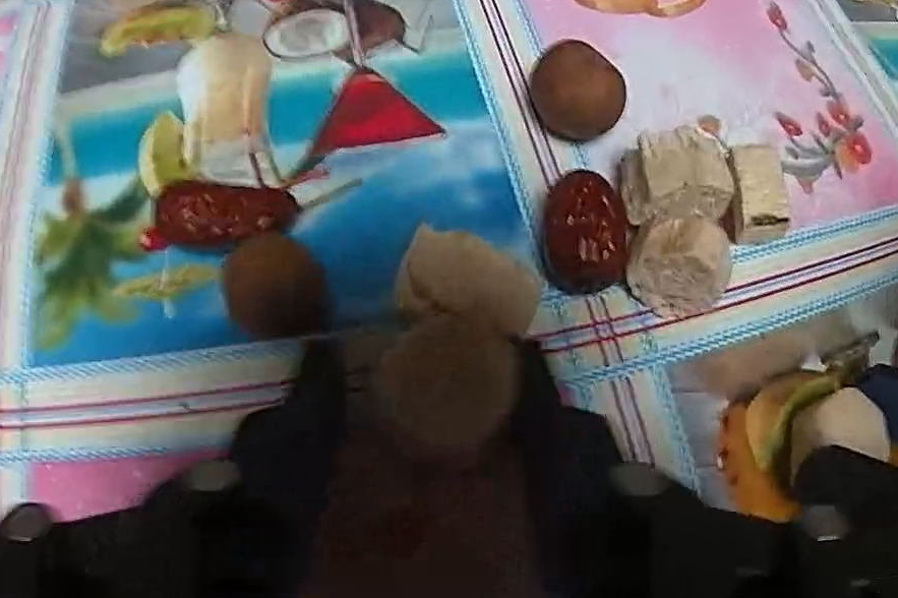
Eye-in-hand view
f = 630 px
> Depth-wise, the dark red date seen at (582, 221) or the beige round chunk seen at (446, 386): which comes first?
beige round chunk
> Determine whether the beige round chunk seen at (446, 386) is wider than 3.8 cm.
no
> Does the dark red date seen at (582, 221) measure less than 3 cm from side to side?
yes
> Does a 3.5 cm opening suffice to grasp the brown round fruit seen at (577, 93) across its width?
yes
